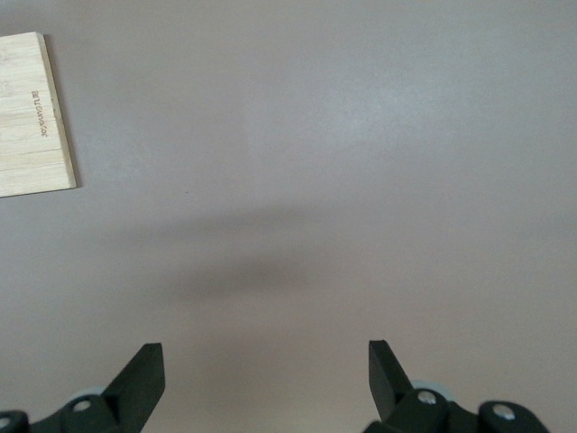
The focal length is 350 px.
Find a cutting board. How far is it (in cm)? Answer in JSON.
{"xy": [34, 155], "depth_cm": 55.3}
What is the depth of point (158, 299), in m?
0.599
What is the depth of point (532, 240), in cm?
53.2
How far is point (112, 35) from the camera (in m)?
0.528
